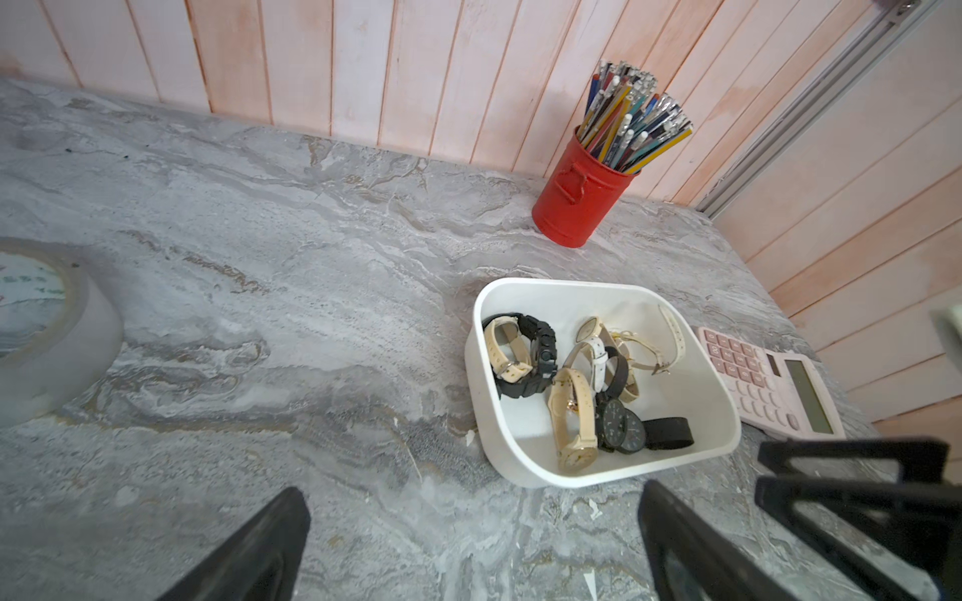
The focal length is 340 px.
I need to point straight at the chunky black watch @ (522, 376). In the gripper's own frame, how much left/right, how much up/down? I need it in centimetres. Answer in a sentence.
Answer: The alignment correction needed for the chunky black watch @ (522, 376) in the gripper's frame is 4.2cm to the right and 9.1cm down.
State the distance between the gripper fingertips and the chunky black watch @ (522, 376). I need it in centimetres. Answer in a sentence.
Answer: Distance from the claw tips to the chunky black watch @ (522, 376) is estimated at 19.5cm.
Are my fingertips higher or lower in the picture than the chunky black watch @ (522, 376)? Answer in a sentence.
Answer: In the picture, the fingertips appear lower than the chunky black watch @ (522, 376).
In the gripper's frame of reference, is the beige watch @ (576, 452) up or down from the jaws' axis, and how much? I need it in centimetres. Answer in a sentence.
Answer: For the arm to point straight at the beige watch @ (576, 452), its up/down shift in the gripper frame is 12.9cm down.
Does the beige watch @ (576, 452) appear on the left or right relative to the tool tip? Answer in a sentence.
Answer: With respect to the fingers, the beige watch @ (576, 452) is located on the right.
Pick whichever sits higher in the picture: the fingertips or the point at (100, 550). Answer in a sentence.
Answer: In the picture, the fingertips appear higher than the point at (100, 550).
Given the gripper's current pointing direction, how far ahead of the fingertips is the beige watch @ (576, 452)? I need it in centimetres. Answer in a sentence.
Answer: The beige watch @ (576, 452) lies ahead of the gripper tips, along the gripper axis, by 12.8cm.
